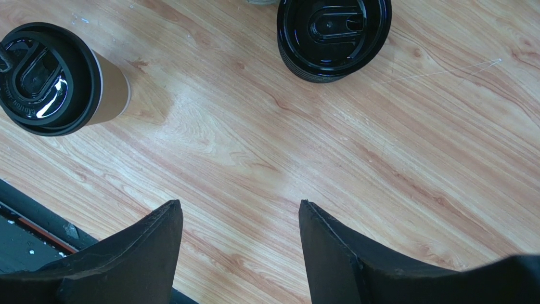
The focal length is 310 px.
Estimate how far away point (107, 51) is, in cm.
33.9
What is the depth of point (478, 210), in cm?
34.0
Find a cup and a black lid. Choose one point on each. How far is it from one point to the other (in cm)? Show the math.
Cup: at (62, 92), depth ≈ 24.1 cm
Black lid: at (331, 30), depth ≈ 26.4 cm
Offset in the image plane ≈ 22.5 cm
Depth offset = 26.4 − 24.1 = 2.3 cm
Total distance = √(offset in the image plane² + depth offset²) = √(22.5² + 2.3²) = 22.6 cm
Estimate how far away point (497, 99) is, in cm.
32.1
